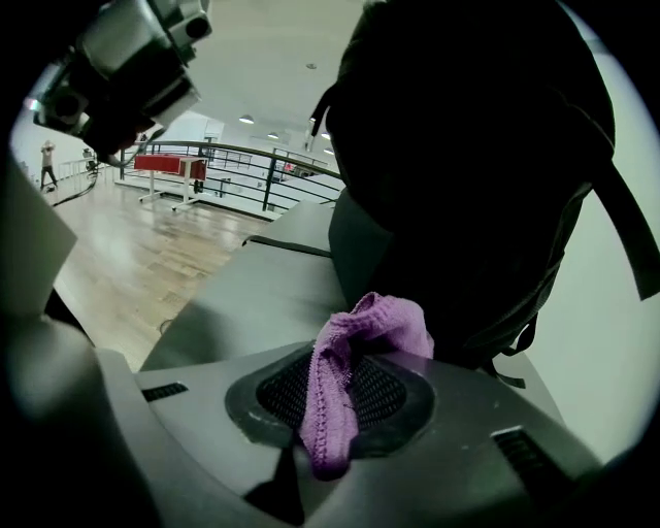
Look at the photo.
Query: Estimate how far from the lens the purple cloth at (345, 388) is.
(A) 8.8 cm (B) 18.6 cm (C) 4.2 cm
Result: (A)
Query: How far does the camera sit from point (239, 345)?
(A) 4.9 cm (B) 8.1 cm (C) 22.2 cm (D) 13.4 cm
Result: (D)
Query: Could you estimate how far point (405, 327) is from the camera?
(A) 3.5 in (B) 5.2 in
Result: (A)
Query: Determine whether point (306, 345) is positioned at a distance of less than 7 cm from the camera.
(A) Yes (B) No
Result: (B)
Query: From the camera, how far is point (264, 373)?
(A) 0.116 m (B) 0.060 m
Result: (B)
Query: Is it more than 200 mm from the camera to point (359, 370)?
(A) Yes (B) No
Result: (B)
